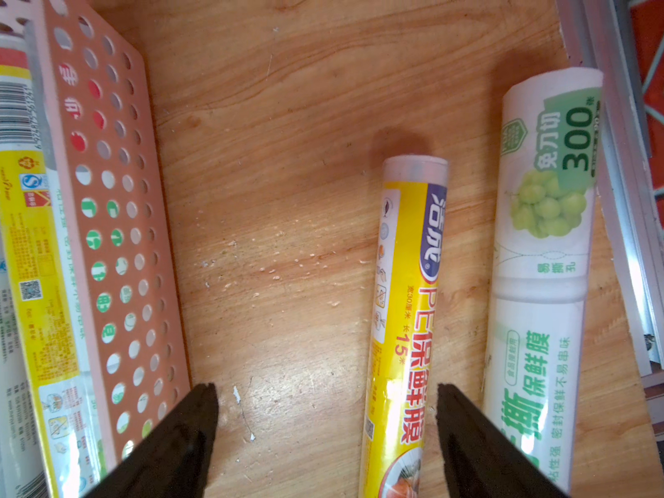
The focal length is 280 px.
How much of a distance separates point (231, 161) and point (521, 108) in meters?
0.187

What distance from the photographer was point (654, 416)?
0.230 m

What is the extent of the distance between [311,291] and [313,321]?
21mm

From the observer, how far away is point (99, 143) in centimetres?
14.8

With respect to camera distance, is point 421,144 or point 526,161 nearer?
point 526,161

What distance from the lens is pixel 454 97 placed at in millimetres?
193

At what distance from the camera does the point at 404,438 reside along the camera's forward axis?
0.174 metres

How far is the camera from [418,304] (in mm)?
166

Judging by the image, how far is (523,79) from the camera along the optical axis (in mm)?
191

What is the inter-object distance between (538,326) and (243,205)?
200 millimetres

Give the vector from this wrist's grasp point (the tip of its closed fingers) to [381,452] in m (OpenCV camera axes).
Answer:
(0.031, 0.071, 0.082)

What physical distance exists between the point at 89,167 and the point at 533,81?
0.784ft

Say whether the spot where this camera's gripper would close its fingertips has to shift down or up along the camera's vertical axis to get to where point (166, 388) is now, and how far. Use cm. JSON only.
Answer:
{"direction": "down", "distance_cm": 3.6}

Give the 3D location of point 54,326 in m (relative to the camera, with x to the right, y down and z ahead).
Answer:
(-0.171, 0.045, 0.173)

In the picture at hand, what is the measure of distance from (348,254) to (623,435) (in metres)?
0.244

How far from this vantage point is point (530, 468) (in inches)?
2.48

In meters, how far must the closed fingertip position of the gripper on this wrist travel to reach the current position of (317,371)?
0.123

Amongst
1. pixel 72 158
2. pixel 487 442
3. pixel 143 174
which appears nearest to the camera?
pixel 487 442

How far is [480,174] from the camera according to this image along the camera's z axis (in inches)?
7.77

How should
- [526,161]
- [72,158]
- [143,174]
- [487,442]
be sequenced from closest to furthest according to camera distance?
[487,442], [72,158], [526,161], [143,174]

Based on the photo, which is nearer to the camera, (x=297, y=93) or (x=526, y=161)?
(x=526, y=161)

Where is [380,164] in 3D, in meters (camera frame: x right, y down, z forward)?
(0.034, -0.056, 0.198)

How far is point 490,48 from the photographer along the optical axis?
0.624ft

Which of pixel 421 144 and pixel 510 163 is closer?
pixel 510 163

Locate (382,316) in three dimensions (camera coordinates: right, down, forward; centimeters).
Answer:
(3.1, 3.9, 17.5)

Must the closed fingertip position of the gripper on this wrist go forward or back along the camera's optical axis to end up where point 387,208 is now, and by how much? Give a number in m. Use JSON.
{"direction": "forward", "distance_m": 0.076}

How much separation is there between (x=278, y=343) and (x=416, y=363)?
100 millimetres
